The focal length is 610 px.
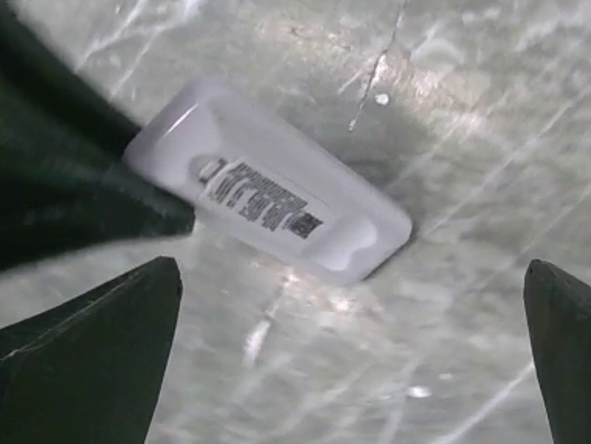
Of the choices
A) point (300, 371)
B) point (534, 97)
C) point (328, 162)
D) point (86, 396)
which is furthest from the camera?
point (300, 371)

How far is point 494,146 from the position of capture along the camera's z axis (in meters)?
0.28

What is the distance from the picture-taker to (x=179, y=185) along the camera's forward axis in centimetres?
20.9

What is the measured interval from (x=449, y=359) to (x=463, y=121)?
0.369ft

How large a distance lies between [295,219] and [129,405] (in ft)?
0.42

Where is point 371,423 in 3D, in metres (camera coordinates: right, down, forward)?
(0.037, 0.098, 0.299)

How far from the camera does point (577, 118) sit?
26.0 cm

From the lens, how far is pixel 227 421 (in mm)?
329

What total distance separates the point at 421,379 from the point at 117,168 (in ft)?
0.57

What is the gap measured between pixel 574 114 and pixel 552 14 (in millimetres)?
47

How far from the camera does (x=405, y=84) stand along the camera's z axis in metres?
0.29

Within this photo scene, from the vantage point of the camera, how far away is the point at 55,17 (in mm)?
369

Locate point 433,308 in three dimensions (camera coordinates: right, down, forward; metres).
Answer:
(0.066, 0.041, 0.287)

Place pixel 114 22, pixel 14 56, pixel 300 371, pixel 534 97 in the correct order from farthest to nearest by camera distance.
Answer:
pixel 114 22 → pixel 300 371 → pixel 534 97 → pixel 14 56

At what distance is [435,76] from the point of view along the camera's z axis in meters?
0.28

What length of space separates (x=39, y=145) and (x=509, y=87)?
19.9cm

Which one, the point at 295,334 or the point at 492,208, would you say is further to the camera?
the point at 295,334

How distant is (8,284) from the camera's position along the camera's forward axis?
0.38 meters

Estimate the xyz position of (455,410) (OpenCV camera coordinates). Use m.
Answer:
(0.075, 0.089, 0.283)

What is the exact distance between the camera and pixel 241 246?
0.33 meters

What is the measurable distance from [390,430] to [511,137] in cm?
15.2

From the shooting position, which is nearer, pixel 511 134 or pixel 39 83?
pixel 39 83

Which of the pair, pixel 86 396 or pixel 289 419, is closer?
pixel 86 396
